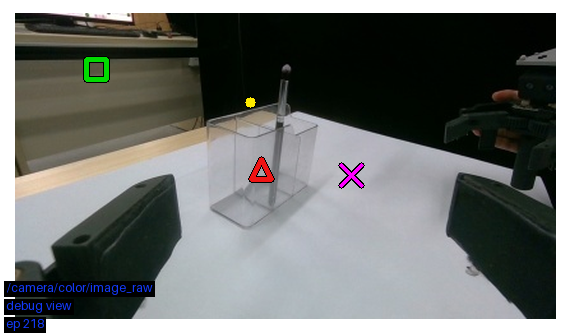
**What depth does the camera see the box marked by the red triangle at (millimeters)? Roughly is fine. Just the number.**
263

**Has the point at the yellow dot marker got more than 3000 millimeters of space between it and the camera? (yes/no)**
No.

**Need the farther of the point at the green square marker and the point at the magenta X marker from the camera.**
point at the green square marker

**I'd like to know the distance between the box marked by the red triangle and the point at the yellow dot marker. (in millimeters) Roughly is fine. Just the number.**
1332

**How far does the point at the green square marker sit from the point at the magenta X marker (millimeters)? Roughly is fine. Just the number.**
1390

